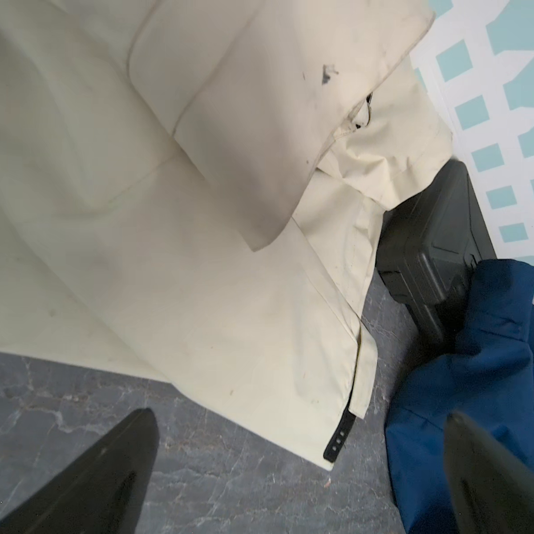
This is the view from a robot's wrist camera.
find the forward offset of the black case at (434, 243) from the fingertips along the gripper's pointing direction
0.211 m.
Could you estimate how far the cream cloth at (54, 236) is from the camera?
0.129 m.
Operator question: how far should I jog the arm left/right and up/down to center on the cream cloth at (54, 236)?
Left: 0.105 m, then up: 0.038 m.
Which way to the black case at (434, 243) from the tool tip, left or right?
Right.
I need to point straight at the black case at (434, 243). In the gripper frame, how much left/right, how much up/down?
Right: 0.137 m, then down: 0.033 m.
